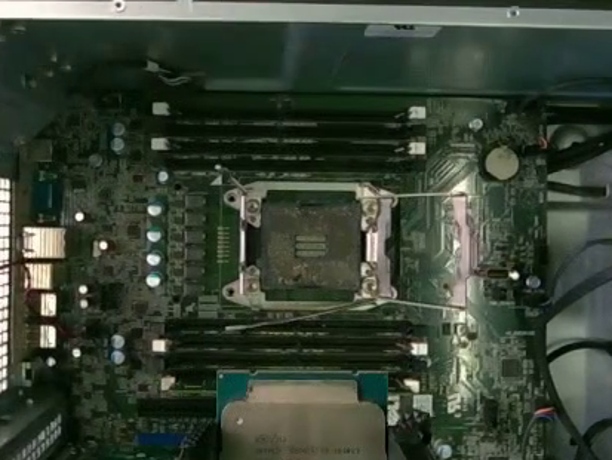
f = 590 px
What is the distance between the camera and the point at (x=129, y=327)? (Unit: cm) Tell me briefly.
About 34.4 cm.
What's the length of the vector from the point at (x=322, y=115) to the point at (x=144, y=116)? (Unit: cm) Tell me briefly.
Roughly 10.6 cm.
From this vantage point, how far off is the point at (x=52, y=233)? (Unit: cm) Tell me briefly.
Close to 31.2 cm.
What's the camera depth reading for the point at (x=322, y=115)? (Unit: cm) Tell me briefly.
Estimated at 35.1 cm.
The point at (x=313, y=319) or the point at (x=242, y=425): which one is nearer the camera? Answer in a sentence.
The point at (x=242, y=425) is in front.
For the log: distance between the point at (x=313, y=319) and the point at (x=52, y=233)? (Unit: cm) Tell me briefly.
Straight line: 15.6 cm.
